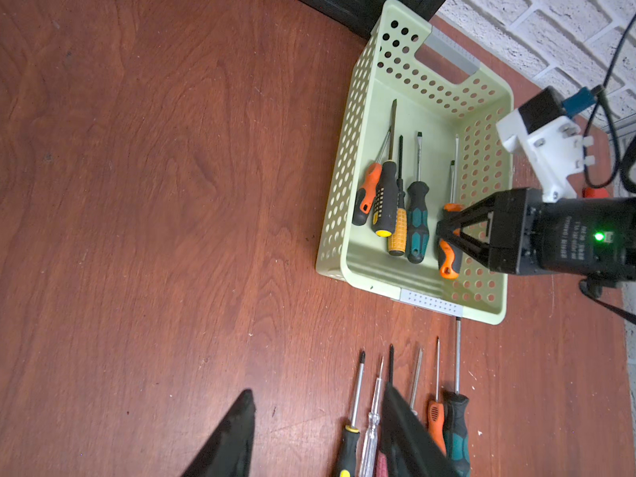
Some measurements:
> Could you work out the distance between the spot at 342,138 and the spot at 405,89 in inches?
5.7
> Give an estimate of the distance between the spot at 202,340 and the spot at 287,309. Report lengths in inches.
3.4
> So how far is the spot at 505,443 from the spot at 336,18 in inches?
23.7
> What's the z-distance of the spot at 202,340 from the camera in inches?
10.0
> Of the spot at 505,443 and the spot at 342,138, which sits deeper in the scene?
spot at 505,443
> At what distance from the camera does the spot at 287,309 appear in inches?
11.3
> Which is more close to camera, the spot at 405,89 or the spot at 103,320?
spot at 103,320
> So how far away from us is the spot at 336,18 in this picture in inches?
14.2
